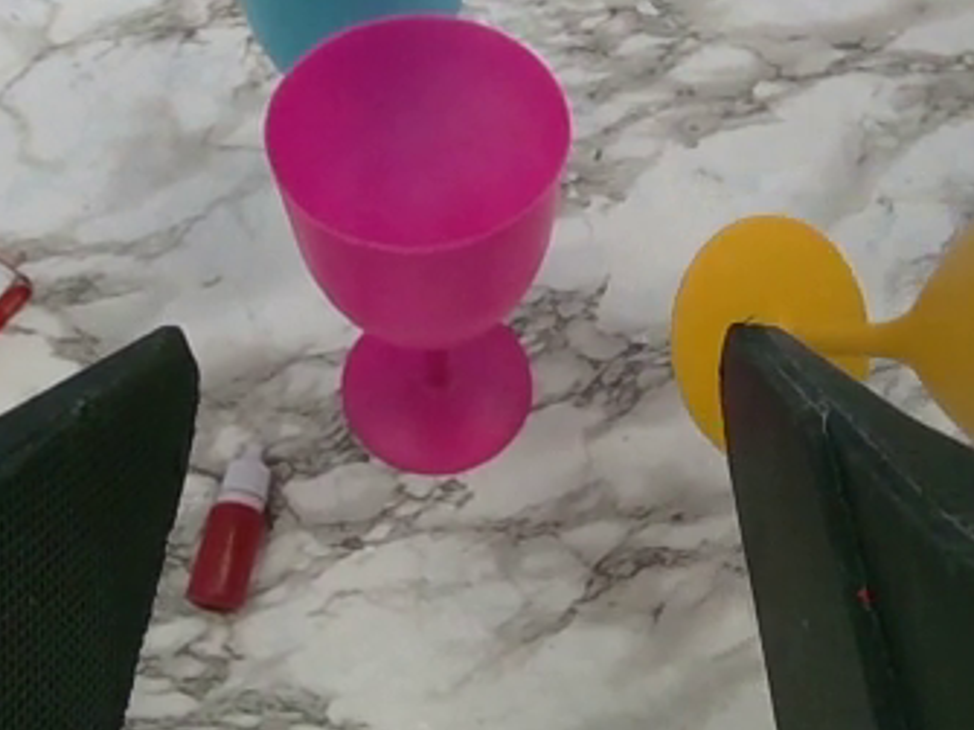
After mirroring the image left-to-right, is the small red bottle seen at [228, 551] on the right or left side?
right

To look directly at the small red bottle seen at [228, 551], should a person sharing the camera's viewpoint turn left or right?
left

